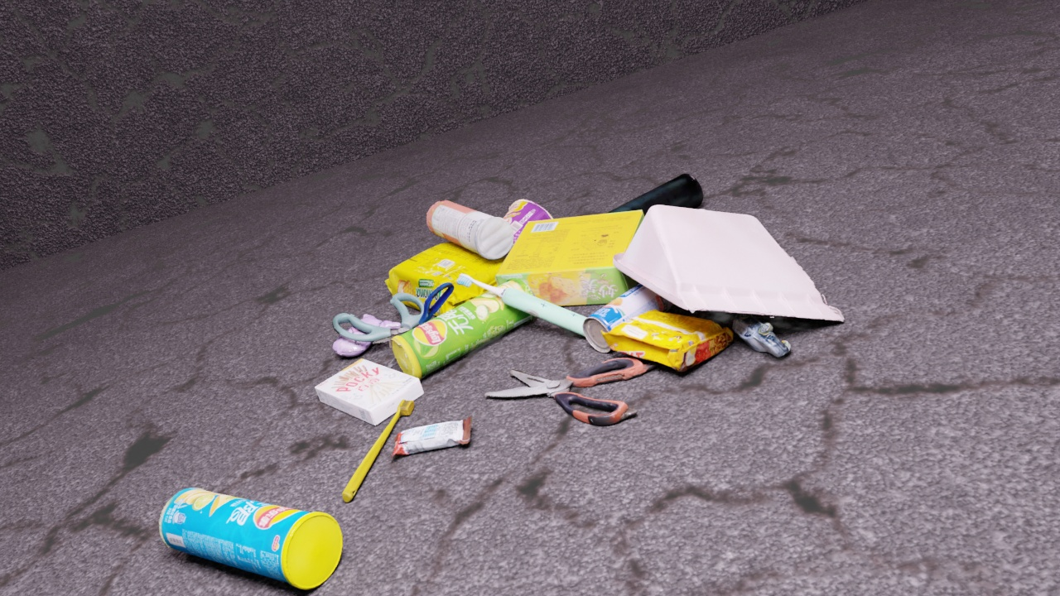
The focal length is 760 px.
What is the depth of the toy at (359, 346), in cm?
122.9
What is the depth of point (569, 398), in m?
0.918
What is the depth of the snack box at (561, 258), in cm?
119.6
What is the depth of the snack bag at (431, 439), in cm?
89.8
